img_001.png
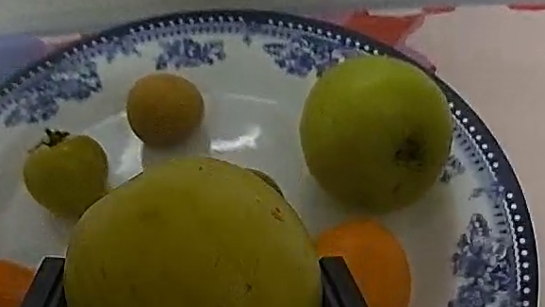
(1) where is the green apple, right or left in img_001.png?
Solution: right
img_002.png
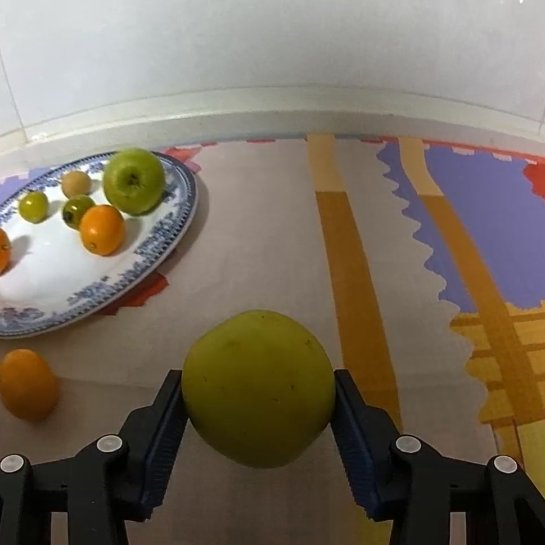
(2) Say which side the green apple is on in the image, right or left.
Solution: left
